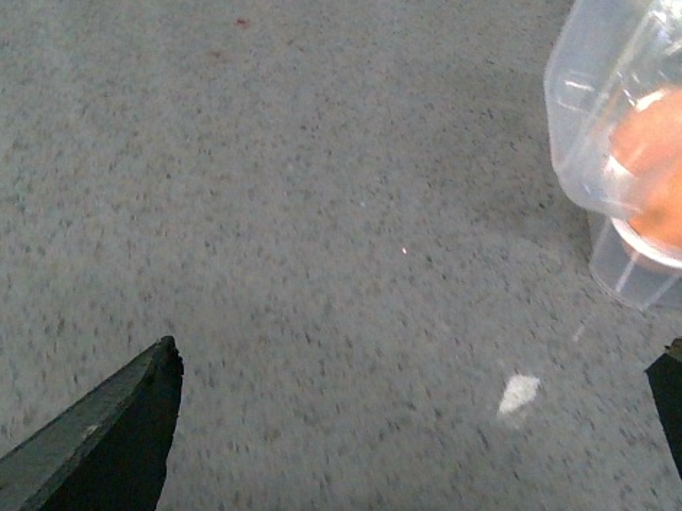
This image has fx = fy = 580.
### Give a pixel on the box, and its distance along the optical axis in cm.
[655, 281], 22 cm

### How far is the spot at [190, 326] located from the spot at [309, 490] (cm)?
8 cm

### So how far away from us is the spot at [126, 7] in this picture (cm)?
40 cm

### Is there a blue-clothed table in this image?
no

